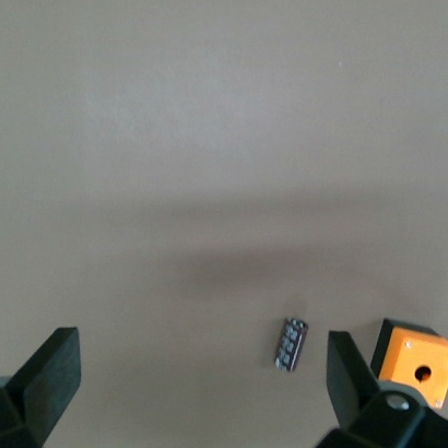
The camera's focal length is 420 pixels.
Input: Operator question: is the small dark block on the right of the gripper? Yes or no?
Output: yes
Input: How far apart are the jaw tips and the orange box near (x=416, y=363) (cm)? Tell me briefly.
Output: roughly 44.6 centimeters
Input: Given the gripper's current pointing direction, how far ahead of the fingertips is the small dark block (cm)? Tell me briefly.
Output: 35.7 centimeters from the fingertips.
